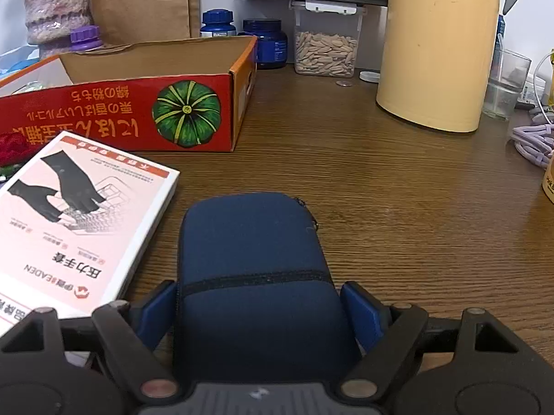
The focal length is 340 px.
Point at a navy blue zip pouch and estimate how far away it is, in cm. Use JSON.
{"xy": [260, 311], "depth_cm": 11.7}
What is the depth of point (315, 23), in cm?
45.4
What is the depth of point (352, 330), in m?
0.12
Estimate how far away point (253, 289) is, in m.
0.12
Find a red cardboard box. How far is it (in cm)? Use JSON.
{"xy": [174, 94], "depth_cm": 25.2}
